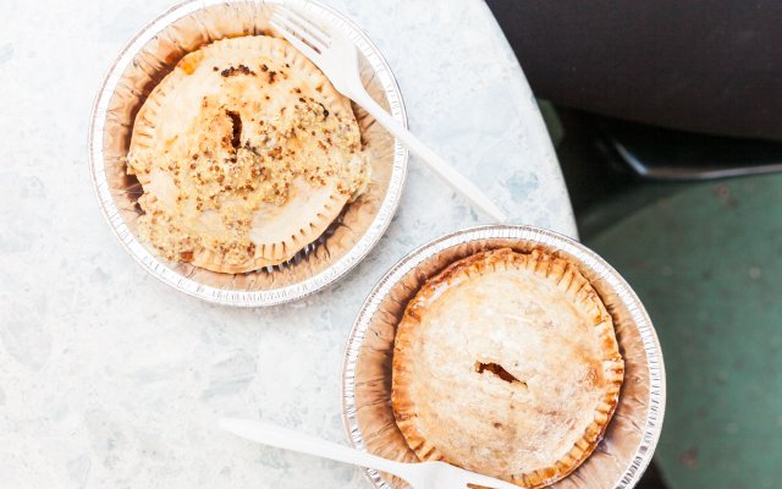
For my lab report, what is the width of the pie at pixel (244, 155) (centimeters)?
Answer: Approximately 12.5 centimeters.
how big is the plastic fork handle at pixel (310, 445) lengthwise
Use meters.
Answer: Maybe 0.097 meters.
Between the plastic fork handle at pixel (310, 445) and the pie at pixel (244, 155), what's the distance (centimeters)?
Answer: Somewhere around 14.9 centimeters.
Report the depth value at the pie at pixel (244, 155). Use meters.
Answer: I'd say 0.663 meters.
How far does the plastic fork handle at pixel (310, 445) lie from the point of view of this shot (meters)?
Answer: Maybe 0.647 meters.
